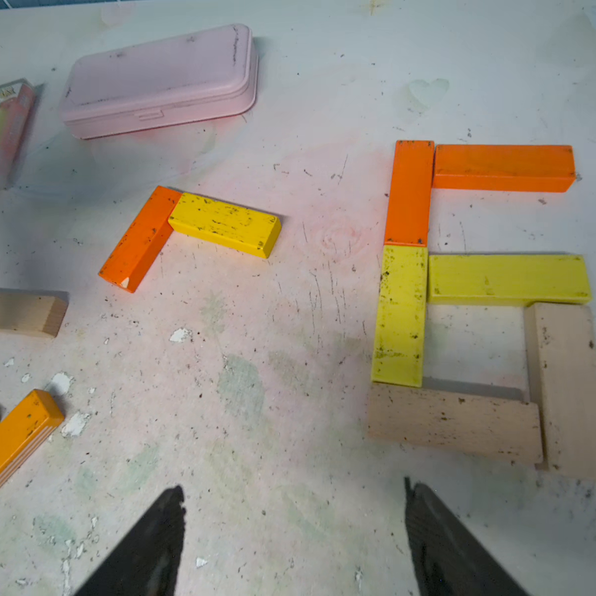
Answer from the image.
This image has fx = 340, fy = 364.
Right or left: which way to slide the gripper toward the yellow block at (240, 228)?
left
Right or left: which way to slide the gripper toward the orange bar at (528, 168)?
right
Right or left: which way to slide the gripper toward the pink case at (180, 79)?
left
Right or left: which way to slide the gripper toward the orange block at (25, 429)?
left
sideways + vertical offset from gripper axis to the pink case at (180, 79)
left 10.2 cm; up 12.7 cm
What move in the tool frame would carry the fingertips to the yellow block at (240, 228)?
left 3.8 cm; up 2.3 cm; forward 19.7 cm
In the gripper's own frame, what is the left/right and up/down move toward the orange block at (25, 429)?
left 18.4 cm; down 8.6 cm
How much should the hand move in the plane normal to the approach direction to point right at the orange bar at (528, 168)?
right 16.8 cm; up 6.5 cm
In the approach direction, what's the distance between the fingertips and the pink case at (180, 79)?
30.7 cm
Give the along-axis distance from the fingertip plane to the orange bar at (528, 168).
19.1 cm
